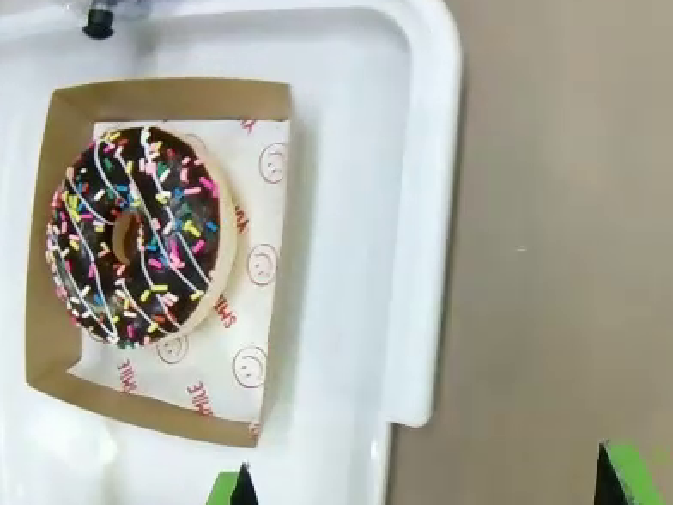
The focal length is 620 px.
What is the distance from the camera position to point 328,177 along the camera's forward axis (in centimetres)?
26.0

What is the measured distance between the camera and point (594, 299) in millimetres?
231

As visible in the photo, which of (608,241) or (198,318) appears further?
(198,318)

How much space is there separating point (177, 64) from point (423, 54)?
124 millimetres

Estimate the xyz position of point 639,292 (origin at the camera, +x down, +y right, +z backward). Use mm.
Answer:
(15, 119, -225)

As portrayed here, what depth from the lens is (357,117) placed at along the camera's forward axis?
255mm

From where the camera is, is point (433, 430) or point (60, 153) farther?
point (60, 153)

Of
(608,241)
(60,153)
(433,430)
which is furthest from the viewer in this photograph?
(60,153)

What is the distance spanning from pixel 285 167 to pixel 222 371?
0.307 ft

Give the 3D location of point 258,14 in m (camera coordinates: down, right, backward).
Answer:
(-0.103, -0.035, -0.257)

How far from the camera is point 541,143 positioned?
9.38 inches

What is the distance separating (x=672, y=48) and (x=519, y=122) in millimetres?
74

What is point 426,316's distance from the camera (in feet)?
0.74

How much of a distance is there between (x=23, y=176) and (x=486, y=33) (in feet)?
0.83

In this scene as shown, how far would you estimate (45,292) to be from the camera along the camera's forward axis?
28.0 centimetres

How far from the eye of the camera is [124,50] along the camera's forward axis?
0.30m

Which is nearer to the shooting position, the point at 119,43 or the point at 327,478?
the point at 327,478

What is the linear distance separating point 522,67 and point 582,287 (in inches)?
3.68

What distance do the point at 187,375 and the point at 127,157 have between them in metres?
0.10

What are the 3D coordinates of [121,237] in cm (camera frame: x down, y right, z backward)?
(-0.7, -9.1, -25.2)

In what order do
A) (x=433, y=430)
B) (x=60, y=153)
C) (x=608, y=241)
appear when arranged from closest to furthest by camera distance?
(x=608, y=241)
(x=433, y=430)
(x=60, y=153)

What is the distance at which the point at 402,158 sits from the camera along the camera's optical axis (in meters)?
0.25

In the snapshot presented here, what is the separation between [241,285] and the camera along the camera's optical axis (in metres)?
0.27
